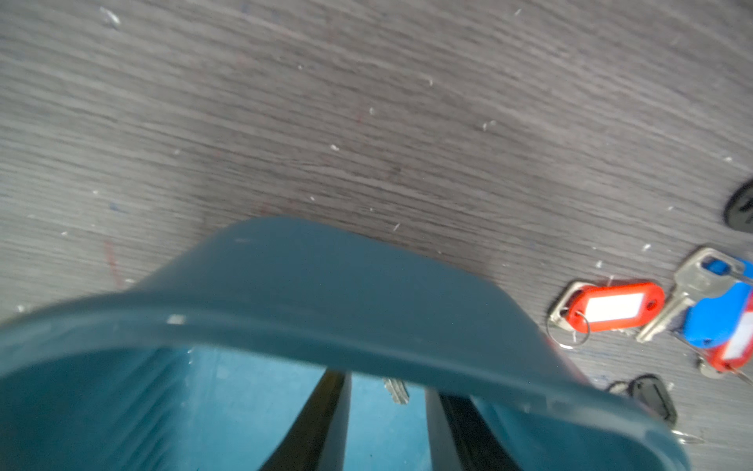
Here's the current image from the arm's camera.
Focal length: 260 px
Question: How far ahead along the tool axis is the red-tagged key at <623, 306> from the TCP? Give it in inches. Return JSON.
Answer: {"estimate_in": 1.3}

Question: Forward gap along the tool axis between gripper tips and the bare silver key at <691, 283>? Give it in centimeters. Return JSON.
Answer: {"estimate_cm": 3.5}

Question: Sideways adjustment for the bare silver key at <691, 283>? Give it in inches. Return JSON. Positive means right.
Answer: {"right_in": 5.7}

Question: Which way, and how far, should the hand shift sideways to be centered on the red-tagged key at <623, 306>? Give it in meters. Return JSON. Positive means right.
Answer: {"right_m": 0.114}

